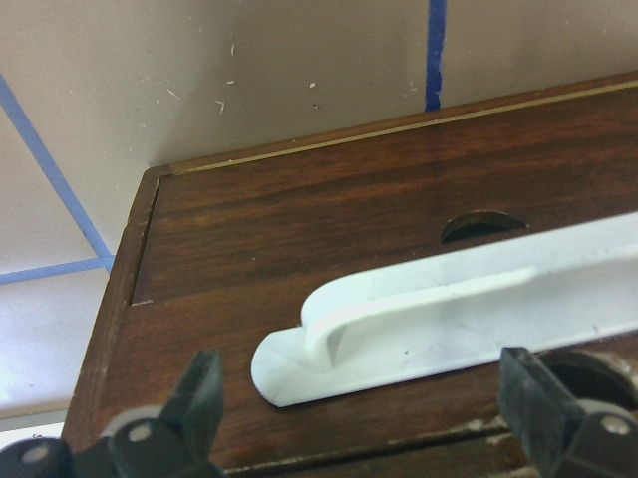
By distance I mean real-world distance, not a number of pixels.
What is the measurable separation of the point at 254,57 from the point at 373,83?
69mm

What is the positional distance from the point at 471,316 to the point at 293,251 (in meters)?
0.088

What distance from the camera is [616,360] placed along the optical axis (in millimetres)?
149

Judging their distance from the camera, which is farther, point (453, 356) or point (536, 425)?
point (453, 356)

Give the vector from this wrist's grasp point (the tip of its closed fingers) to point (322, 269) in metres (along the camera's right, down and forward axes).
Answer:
(-0.013, -0.025, 0.043)

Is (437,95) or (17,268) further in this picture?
(17,268)

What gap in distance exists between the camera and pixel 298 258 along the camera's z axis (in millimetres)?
210

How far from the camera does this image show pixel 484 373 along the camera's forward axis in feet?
0.505

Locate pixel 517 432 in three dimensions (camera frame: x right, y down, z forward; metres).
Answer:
(0.053, 0.054, 0.129)

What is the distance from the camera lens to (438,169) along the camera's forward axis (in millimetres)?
243

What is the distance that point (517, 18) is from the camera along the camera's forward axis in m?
0.253

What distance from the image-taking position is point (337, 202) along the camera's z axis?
235mm

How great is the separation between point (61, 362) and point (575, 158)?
434mm

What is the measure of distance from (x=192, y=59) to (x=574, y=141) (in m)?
0.207

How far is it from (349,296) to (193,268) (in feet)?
0.329

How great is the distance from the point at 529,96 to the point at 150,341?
25.0cm

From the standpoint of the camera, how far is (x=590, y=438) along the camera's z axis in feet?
0.302

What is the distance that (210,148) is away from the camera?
286mm

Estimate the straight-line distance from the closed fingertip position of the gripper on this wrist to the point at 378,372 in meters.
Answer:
0.009

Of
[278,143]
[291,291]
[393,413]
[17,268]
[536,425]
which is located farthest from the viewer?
[17,268]

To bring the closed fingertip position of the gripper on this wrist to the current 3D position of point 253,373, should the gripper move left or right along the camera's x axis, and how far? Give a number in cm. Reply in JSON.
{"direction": "left", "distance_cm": 3.7}

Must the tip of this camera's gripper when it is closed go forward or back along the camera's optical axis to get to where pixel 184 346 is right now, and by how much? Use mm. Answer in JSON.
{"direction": "forward", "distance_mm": 25}

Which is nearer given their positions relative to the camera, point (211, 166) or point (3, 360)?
point (211, 166)

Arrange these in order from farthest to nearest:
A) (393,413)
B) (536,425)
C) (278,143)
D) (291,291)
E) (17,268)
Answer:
(17,268) → (278,143) → (291,291) → (393,413) → (536,425)

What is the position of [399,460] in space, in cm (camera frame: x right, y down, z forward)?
(2.2, 6.7, 14.0)

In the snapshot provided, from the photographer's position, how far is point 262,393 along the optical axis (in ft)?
0.516

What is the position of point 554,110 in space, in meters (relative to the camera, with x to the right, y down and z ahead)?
(0.131, -0.073, 0.267)
